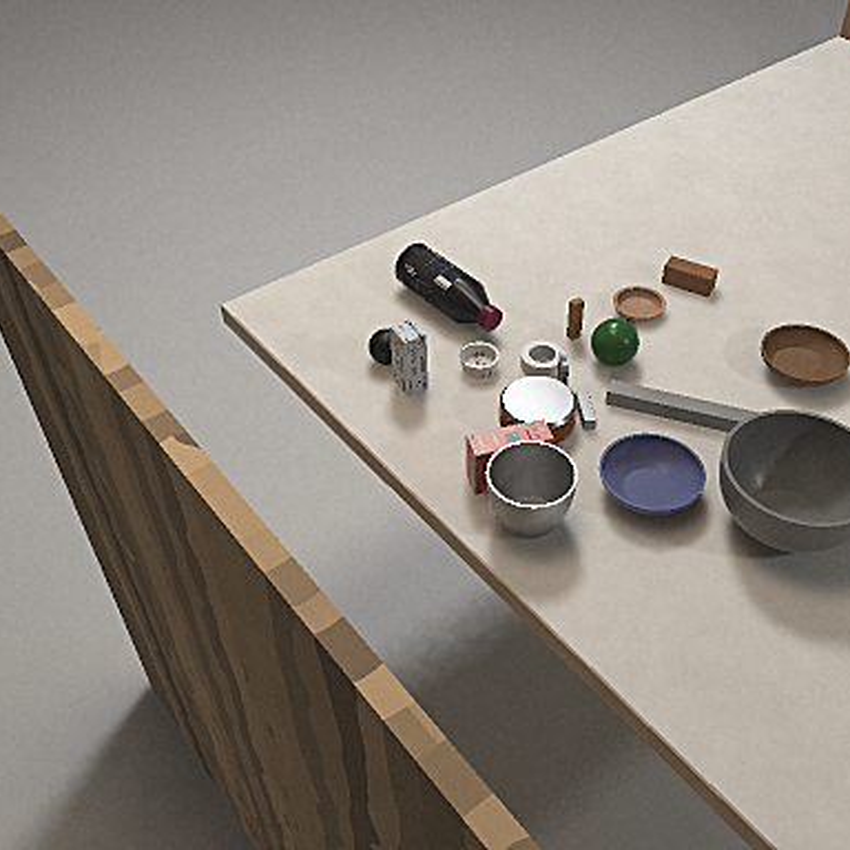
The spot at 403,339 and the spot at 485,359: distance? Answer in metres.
0.13

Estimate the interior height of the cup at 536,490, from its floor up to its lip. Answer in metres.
0.06

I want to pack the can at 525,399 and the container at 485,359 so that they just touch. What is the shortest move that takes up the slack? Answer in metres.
0.05

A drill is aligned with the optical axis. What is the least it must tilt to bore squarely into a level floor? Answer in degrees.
46

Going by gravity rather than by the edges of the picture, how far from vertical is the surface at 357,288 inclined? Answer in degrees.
90

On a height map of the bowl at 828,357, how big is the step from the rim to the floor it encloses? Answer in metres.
0.02

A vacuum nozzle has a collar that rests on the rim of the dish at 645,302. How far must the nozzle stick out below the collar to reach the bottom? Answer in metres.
0.01

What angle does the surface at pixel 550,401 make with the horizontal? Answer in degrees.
0

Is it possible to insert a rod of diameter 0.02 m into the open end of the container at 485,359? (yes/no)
Yes

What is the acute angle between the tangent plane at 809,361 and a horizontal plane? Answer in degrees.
1

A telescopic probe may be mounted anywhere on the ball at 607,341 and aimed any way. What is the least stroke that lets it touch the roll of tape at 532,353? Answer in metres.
0.03

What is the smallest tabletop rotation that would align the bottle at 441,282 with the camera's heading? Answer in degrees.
37

